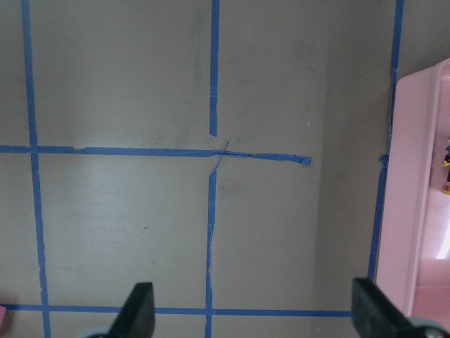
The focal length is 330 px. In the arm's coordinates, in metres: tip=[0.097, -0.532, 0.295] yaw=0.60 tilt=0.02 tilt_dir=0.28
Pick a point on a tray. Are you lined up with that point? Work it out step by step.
Tray: at (415, 212)
Spot straight below the gripper: (232, 188)
Error right in the image ≈ 0.204 m
Error up in the image ≈ -0.019 m
Image right, in the arm's axes = (cos(yaw), sin(yaw)) = (cos(0.60), sin(0.60)) = (0.825, 0.565)
Image up, in the arm's axes = (-sin(yaw), cos(yaw)) = (-0.565, 0.825)
Move = error right · image right + error up · image up = 0.204 · (0.825, 0.565) + (-0.019) · (-0.565, 0.825) = (0.179, 0.100) m
Target = tip + move = (0.097, -0.532) + (0.179, 0.100) = (0.276, -0.432) m
Length of the move = √(0.179² + 0.100²) = 0.205 m
Lined up (within 0.02 m)? 0.205 ≥ 0.02, so no
